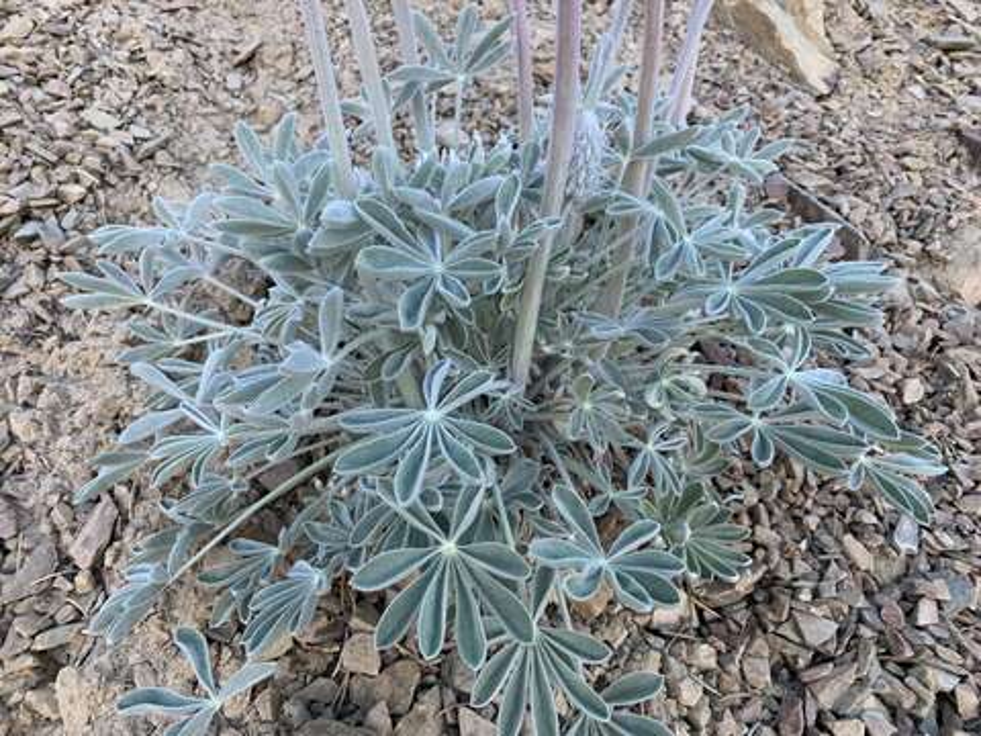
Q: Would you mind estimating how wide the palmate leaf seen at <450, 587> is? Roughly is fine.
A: The palmate leaf seen at <450, 587>: about 7 cm.
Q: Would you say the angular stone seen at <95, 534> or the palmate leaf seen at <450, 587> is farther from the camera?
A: Looks like the angular stone.
